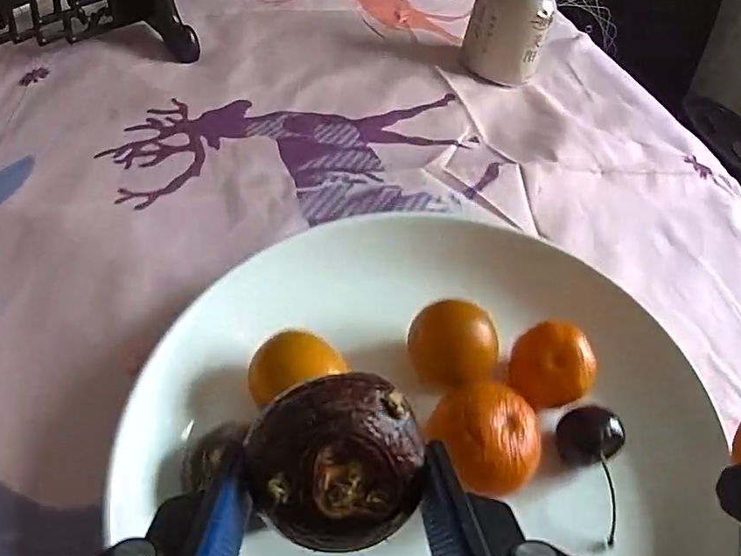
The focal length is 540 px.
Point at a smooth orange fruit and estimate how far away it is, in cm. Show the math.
Pixel: (451, 339)
Endpoints: (408, 352), (496, 332)
Span in the image = sqrt((496 - 408)^2 + (352 - 332)^2) = 90 px
True span ≈ 3.6 cm
Depth = focal length * true span / span in the image = 540 * 3.6 / 90 = 21.6 cm
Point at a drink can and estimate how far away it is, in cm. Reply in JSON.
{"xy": [514, 7], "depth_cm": 33.9}
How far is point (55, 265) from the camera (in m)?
0.240
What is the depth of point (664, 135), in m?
0.374
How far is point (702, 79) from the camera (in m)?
1.179
